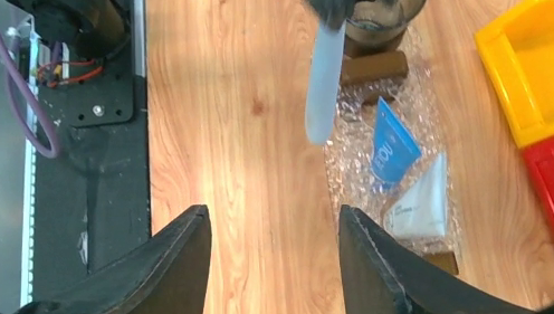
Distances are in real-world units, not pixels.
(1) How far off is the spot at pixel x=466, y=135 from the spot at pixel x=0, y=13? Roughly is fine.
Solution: roughly 21 inches
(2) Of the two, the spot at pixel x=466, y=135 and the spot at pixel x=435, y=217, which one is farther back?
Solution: the spot at pixel x=466, y=135
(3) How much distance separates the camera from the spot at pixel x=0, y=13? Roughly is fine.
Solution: roughly 21 inches
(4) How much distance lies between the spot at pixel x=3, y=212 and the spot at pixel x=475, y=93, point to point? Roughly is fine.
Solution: roughly 19 inches
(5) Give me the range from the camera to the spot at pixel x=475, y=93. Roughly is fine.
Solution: roughly 19 inches
